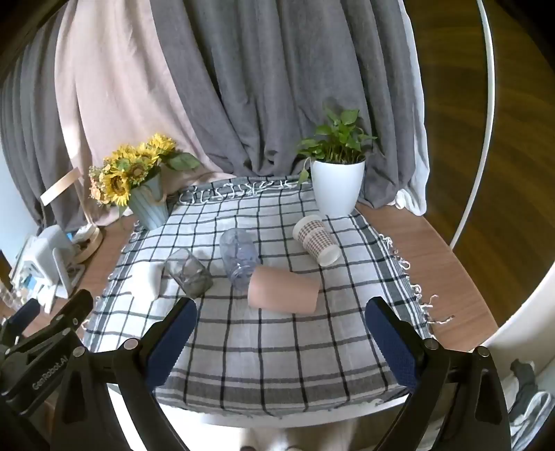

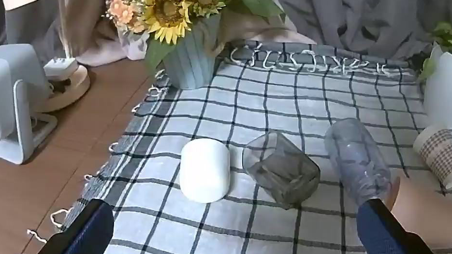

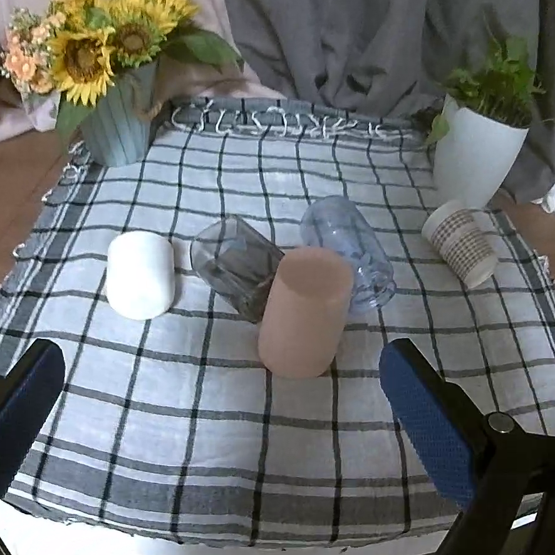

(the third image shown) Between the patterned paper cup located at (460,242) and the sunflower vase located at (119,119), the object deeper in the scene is the sunflower vase.
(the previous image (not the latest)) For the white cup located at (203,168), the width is 6.5 cm.
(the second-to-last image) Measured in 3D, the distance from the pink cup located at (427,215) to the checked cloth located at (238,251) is 23.1 cm.
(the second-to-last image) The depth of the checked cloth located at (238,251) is 32.5 cm.
